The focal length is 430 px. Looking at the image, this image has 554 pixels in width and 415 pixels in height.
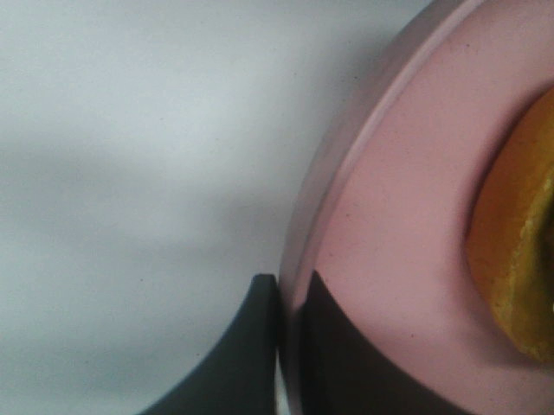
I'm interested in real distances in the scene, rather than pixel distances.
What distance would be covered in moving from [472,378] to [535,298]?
3.7cm

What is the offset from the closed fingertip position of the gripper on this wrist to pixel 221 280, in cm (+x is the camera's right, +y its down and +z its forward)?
(-2.5, 0.8, 7.1)

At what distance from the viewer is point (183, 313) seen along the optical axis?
186 mm

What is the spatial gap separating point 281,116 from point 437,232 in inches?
3.26

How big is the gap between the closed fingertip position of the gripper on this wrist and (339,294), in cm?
1.7

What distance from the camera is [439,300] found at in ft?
0.455

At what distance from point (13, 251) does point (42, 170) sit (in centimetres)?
2.9

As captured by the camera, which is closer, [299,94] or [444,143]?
[444,143]

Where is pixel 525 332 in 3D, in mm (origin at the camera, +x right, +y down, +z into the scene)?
(75, 43, 132)

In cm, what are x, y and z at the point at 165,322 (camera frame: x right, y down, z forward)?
(-4.7, 5.6, 18.4)

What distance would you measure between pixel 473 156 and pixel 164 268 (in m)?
0.121

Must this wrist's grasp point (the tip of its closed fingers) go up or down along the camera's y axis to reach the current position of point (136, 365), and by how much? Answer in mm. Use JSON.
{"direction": "down", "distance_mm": 41}

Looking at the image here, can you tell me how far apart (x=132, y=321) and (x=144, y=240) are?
3.4 centimetres

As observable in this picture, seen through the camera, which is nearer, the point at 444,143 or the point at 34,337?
the point at 444,143

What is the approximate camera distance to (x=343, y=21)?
0.185m

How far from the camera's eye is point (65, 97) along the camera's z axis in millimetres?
141

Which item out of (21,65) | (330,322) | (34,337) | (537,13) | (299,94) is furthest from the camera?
(299,94)

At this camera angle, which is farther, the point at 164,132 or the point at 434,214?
the point at 164,132

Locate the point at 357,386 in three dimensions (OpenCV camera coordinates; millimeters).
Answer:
(13, 31, 68)

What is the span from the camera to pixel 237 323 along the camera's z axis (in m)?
0.088

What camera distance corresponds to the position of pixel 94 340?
0.169m

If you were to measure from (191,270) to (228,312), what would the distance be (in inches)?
1.20

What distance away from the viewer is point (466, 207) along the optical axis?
13.4 centimetres

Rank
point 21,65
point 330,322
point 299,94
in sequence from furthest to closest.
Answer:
point 299,94 → point 21,65 → point 330,322

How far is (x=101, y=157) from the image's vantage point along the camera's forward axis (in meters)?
0.152

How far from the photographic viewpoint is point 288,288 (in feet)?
0.317

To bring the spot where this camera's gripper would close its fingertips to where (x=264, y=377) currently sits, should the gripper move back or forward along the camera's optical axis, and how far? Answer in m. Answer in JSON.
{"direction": "back", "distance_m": 0.051}
